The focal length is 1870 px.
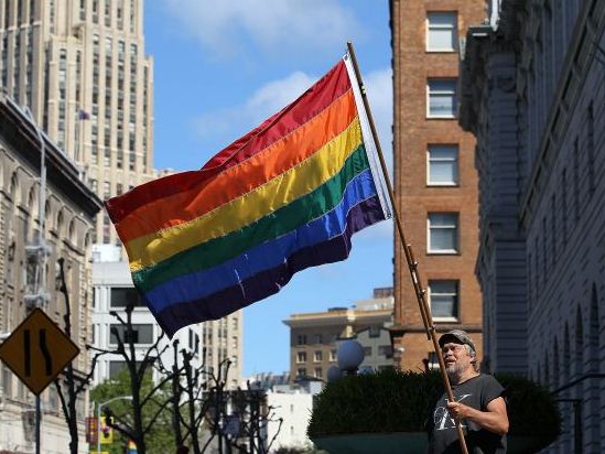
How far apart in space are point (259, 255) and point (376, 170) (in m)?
1.36

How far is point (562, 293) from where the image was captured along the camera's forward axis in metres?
42.7

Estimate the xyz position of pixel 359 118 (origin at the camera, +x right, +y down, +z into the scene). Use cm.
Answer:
(49, -92, 1586)

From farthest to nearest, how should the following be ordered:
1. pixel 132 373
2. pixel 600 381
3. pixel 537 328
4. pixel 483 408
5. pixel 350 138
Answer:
pixel 537 328
pixel 132 373
pixel 600 381
pixel 350 138
pixel 483 408

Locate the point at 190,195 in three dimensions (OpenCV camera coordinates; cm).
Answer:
(-100, -28, 1663)

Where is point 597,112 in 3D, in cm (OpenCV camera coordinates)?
(516, -199, 3254)

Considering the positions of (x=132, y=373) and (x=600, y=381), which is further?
(x=132, y=373)

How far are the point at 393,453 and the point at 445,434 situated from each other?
4497mm

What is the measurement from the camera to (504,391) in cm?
1241

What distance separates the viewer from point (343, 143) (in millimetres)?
16108

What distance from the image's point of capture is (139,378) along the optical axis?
43.5 meters

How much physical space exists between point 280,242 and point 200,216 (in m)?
0.92

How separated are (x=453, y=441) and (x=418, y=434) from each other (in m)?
4.26

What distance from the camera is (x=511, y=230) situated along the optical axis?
201 ft

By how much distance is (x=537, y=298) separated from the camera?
2125 inches

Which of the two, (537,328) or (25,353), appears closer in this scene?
(25,353)

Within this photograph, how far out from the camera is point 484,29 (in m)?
61.0

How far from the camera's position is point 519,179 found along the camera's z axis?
6091cm

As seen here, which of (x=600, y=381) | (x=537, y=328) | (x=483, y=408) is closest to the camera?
(x=483, y=408)

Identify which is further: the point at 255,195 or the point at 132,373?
the point at 132,373

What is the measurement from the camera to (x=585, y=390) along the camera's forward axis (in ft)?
114

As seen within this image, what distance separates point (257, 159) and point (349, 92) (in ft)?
3.85

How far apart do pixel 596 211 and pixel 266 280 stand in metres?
17.7
